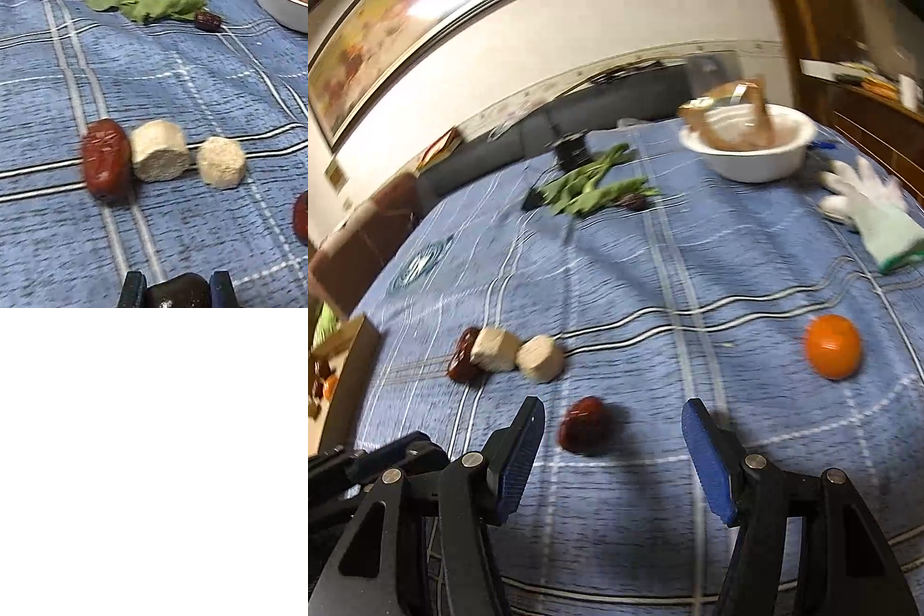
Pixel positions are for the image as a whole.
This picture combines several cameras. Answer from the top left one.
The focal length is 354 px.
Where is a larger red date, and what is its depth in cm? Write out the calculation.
Location: (107, 160)
Opposite edges: (82, 161), (131, 158)
Size in the image = sqrt((131 - 82)**2 + (161 - 158)**2) = 49 px
Real size ~ 2.4 cm
Depth = focal length * real size / size in the image = 354 * 2.4 / 49 = 17.3 cm
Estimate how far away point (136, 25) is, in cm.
29.2
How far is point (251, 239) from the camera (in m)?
0.175
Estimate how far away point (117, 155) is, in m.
0.165
